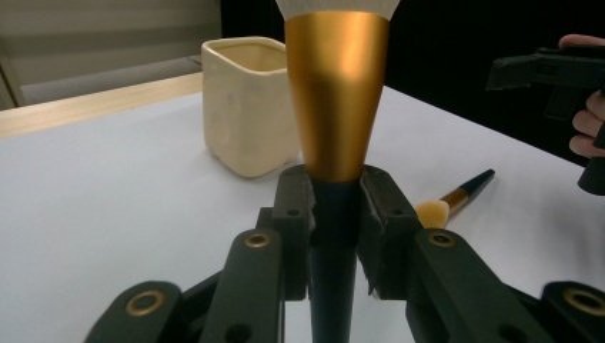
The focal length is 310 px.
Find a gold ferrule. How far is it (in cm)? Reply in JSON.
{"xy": [337, 40], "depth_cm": 7.3}
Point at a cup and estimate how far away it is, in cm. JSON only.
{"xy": [250, 132], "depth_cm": 26.4}
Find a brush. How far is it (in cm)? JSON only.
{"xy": [435, 210], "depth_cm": 27.8}
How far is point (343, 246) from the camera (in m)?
0.09
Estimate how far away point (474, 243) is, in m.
0.28
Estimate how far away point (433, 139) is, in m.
0.44
